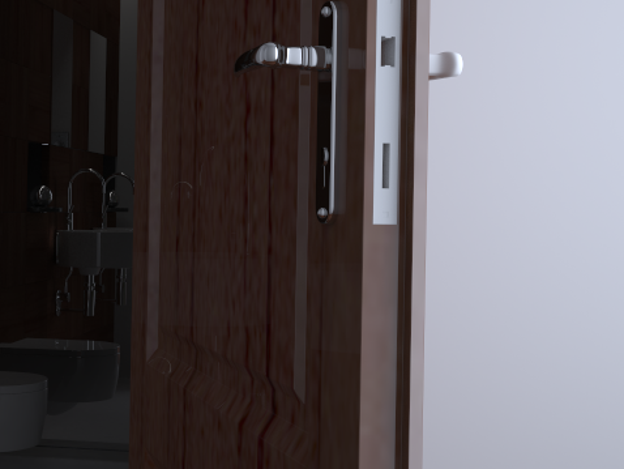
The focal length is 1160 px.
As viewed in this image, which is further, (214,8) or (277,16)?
(214,8)

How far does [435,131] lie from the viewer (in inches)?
52.5

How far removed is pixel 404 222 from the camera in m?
0.69

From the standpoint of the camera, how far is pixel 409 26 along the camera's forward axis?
26.9 inches

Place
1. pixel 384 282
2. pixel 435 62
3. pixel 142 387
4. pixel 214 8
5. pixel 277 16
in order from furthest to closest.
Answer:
pixel 142 387, pixel 214 8, pixel 277 16, pixel 435 62, pixel 384 282

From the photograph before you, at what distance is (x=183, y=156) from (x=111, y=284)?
3008 millimetres

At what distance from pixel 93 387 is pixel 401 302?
351 cm

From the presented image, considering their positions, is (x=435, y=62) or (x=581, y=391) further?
(x=581, y=391)

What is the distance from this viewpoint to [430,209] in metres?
1.34

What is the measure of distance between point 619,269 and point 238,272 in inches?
22.0

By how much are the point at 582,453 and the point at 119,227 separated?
290 cm

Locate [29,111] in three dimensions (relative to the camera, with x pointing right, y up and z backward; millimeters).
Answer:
(-1010, 439, -4060)

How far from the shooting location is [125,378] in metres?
4.05

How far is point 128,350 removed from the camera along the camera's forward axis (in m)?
4.05

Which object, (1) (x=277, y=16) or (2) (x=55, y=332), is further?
(2) (x=55, y=332)

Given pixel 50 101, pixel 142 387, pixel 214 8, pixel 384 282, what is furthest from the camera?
pixel 50 101

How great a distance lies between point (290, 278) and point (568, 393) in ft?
2.02

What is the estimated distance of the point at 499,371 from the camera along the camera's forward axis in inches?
52.5

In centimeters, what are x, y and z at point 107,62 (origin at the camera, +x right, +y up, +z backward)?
(-72, 61, -403)

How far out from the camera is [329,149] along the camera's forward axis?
0.71 metres

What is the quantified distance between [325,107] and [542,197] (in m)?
0.66

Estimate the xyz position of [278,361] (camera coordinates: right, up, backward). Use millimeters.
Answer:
(-24, -90, -831)

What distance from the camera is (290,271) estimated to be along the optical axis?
0.81 meters
